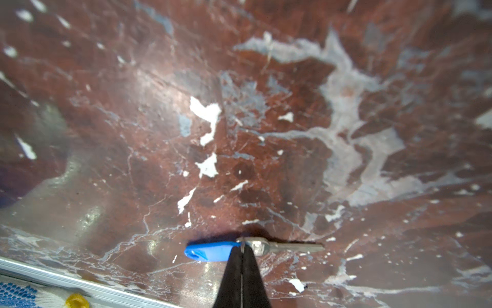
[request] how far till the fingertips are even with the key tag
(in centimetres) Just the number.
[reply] 1.3
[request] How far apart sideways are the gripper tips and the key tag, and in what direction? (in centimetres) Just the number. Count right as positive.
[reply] -2.0
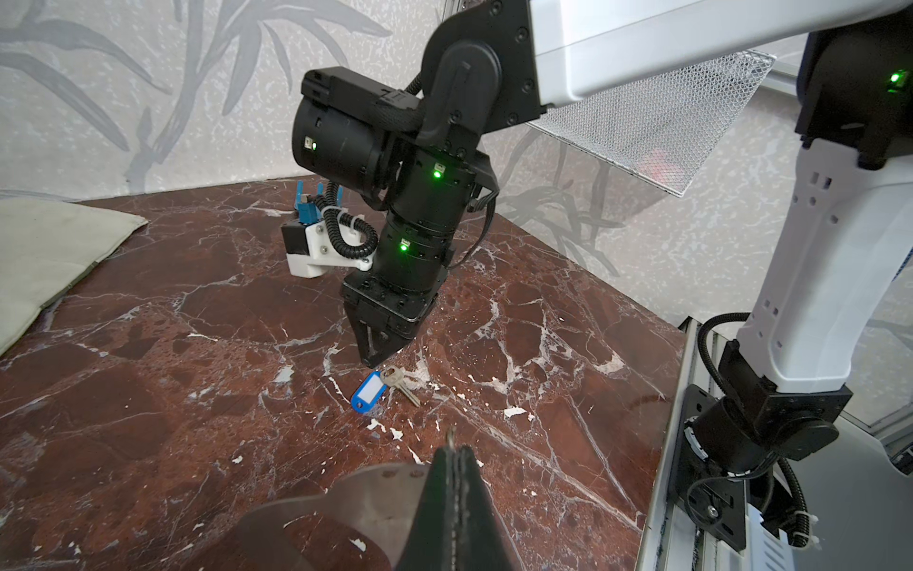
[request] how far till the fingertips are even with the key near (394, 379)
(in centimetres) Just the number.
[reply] 20.4
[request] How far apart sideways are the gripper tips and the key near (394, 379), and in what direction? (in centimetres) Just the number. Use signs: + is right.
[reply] -6.5
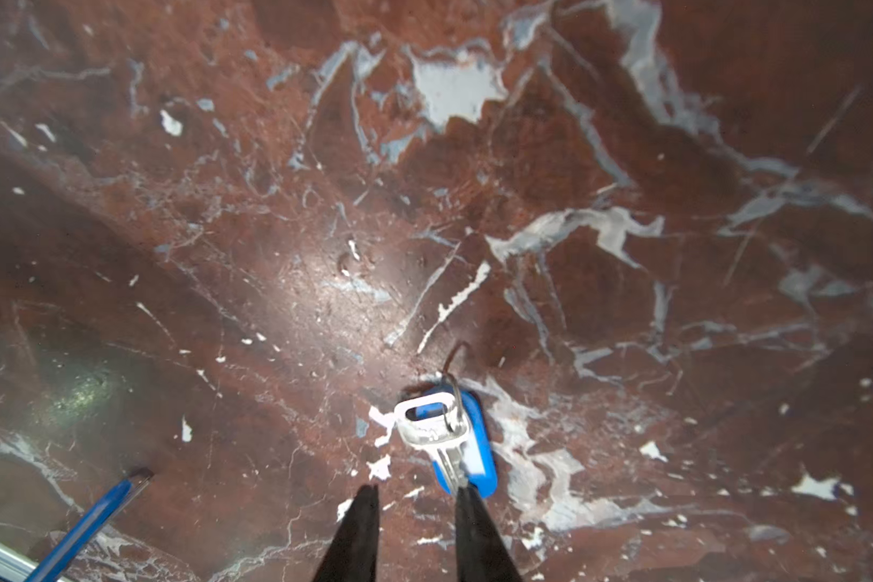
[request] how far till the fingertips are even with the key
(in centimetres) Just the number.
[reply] 2.9
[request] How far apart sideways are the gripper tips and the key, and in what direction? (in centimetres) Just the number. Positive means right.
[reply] 0.6
